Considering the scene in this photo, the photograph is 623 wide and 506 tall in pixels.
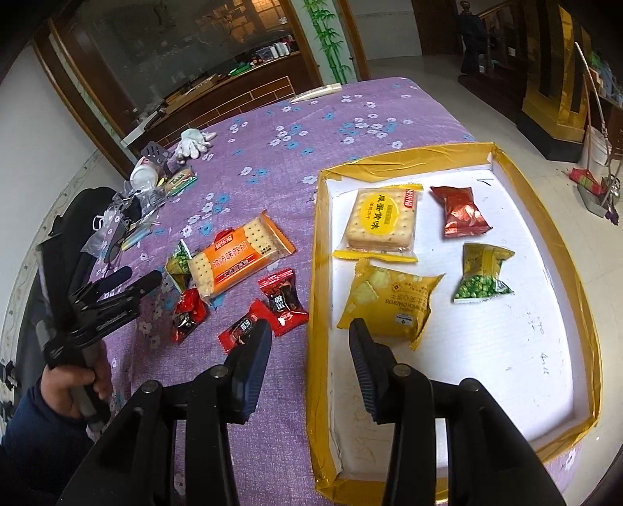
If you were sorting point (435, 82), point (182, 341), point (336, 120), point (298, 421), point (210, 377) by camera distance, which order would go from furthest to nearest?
point (435, 82), point (336, 120), point (182, 341), point (298, 421), point (210, 377)

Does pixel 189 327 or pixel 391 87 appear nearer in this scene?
pixel 189 327

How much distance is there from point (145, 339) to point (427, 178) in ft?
1.428

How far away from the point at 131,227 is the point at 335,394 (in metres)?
0.576

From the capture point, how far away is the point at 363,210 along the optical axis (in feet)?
0.793

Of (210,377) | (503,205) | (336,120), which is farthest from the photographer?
(336,120)

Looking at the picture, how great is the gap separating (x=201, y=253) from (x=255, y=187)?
0.473ft

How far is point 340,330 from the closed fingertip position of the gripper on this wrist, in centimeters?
8.0

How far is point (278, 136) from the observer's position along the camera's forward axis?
448mm

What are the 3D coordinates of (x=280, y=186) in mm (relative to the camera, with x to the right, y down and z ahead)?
(-44, -114, 345)

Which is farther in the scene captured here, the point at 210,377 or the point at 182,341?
the point at 182,341

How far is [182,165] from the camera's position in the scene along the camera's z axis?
1.772 feet

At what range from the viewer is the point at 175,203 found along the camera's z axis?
43.6 centimetres

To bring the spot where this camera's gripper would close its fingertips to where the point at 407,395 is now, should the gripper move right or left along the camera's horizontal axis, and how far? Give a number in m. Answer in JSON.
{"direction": "right", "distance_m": 0.029}

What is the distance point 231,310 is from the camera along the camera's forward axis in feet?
0.838

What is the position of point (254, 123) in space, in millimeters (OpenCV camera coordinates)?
(-143, -355, 525)

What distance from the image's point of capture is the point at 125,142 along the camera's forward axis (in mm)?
1026

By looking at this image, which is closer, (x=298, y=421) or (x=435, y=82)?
(x=298, y=421)

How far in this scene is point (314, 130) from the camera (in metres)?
0.417

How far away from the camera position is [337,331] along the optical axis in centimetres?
20.2

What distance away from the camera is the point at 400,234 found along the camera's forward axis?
212 mm

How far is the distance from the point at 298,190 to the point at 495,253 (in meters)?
0.260

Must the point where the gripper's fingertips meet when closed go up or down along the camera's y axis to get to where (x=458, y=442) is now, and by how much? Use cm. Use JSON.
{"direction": "down", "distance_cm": 1.8}

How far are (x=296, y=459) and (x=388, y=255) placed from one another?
202 millimetres

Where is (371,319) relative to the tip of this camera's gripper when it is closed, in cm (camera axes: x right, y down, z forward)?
(4.6, 0.8, 4.9)

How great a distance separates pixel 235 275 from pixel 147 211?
0.362 metres

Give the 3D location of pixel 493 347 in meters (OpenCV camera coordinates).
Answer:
(0.148, 0.069, 0.143)
